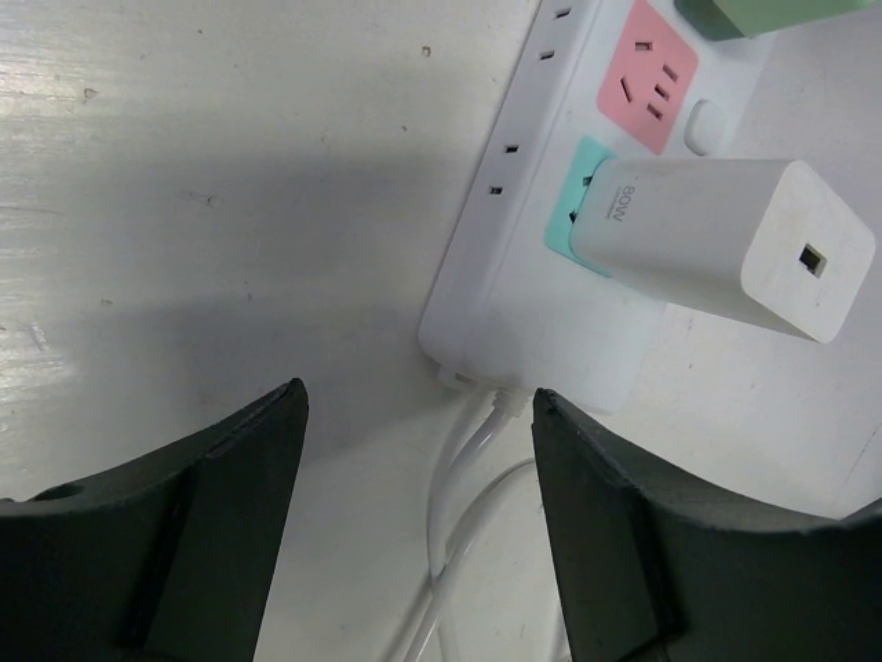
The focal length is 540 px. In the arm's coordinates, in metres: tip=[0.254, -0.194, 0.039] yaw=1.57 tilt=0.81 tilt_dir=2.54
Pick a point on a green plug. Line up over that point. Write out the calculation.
Green plug: at (721, 19)
Where the gripper would land: (374, 370)
Offset right in the image: about 0.095 m
Offset up in the image: about 0.108 m
Image right, in the arm's axes = (cos(yaw), sin(yaw)) = (cos(1.57), sin(1.57)) = (0.001, 1.000)
Image up, in the arm's axes = (-sin(yaw), cos(yaw)) = (-1.000, 0.001)
Move = offset right * image right + offset up * image up = 0.095 * (0.001, 1.000) + 0.108 * (-1.000, 0.001) = (-0.108, 0.095) m
Goal = tip + move = (0.254, -0.194) + (-0.108, 0.095) = (0.146, -0.099) m
Length of the move = sqrt((-0.108)^2 + 0.095^2) = 0.144 m
Lined up before moving (within 0.02 m)? 0.144 >= 0.02, so no
